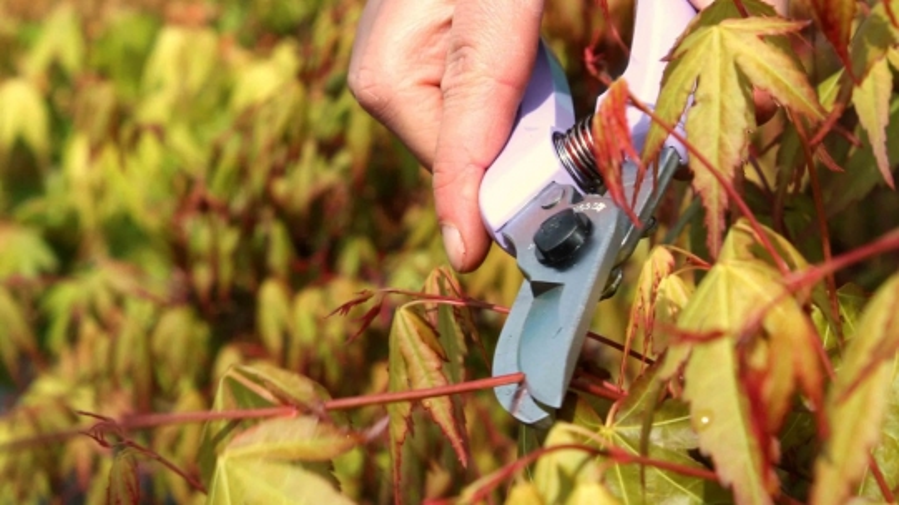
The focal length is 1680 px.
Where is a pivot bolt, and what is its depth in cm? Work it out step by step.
Location: (560, 236)
Endpoints: (537, 258), (585, 216)
Span in pixels = sqrt((585 - 537)^2 + (258 - 216)^2) = 64 px
Physical span ≈ 1.7 cm
Distance = focal length * physical span / span in pixels = 1680 * 1.7 / 64 = 44.6 cm
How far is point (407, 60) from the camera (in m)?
0.571
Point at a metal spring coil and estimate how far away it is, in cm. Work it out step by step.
Location: (580, 155)
Endpoints: (572, 127), (590, 191)
Span in pixels = sqrt((590 - 572)^2 + (191 - 127)^2) = 66 px
Physical span ≈ 1.9 cm
Distance = focal length * physical span / span in pixels = 1680 * 1.9 / 66 = 48.4 cm
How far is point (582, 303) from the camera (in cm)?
43.4
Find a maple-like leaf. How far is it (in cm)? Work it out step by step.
Location: (727, 100)
Endpoints: (710, 251), (756, 17)
Span in pixels = sqrt((756 - 710)^2 + (251 - 17)^2) = 238 px
Physical span ≈ 5.8 cm
Distance = focal length * physical span / span in pixels = 1680 * 5.8 / 238 = 40.9 cm
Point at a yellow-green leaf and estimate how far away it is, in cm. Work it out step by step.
Location: (427, 371)
Endpoints: (401, 308), (464, 464)
Span in pixels = sqrt((464 - 401)^2 + (464 - 308)^2) = 168 px
Physical span ≈ 4.6 cm
Distance = focal length * physical span / span in pixels = 1680 * 4.6 / 168 = 46.0 cm
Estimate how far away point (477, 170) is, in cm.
50.1
